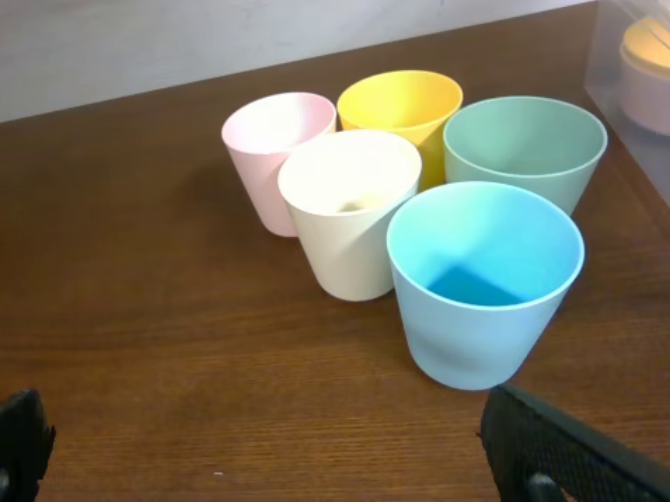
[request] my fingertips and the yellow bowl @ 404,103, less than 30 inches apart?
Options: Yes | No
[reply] Yes
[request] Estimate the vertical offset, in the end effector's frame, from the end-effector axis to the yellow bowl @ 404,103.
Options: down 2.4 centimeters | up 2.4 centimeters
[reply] up 2.4 centimeters
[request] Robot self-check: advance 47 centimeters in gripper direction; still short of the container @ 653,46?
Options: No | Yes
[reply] No
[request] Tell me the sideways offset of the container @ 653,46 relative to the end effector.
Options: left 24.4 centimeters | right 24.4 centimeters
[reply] right 24.4 centimeters
